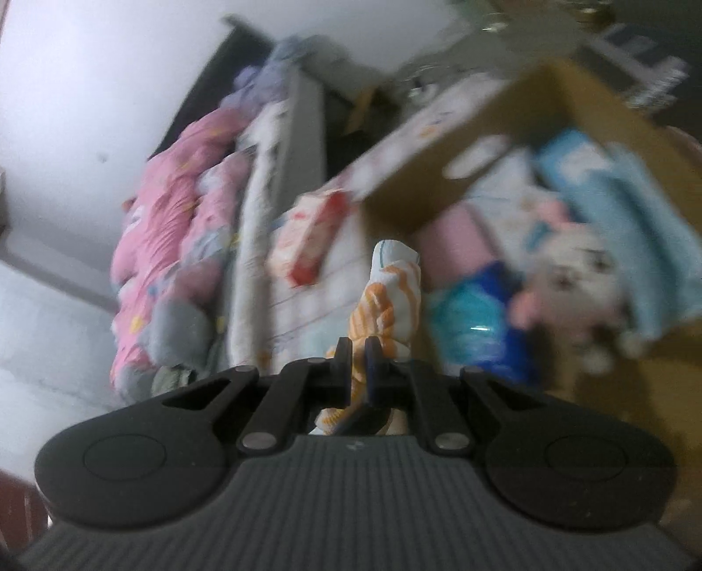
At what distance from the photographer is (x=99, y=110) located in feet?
5.385

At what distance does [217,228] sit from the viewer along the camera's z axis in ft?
3.122

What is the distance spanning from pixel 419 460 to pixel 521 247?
29.9 centimetres

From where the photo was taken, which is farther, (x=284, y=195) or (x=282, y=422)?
(x=284, y=195)

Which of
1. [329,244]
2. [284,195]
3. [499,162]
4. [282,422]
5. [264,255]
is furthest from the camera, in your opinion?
[284,195]

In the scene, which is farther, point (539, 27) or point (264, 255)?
point (539, 27)

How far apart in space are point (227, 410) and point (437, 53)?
1.936 metres

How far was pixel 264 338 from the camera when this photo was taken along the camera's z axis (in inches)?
25.36

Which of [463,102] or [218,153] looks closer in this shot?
[463,102]

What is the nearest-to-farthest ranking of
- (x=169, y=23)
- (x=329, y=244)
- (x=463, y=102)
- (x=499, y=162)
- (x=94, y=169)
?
(x=499, y=162), (x=463, y=102), (x=329, y=244), (x=169, y=23), (x=94, y=169)

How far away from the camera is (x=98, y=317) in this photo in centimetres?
244.4

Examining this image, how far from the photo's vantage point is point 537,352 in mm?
281

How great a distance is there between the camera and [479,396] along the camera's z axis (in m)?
0.071

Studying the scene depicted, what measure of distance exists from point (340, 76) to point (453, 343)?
1849 mm

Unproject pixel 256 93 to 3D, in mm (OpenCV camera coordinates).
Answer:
(-480, -846, 1354)

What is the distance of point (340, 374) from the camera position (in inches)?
3.54

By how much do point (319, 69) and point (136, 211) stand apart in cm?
136.4

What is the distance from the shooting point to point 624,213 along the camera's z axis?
0.198 meters

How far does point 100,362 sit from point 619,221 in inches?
133.38

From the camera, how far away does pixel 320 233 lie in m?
0.607

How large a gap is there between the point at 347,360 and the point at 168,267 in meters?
1.463

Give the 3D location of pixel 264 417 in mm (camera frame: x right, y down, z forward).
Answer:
(-20, 31, 64)

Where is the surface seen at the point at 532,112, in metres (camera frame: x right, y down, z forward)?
(0.202, -0.182, 0.309)
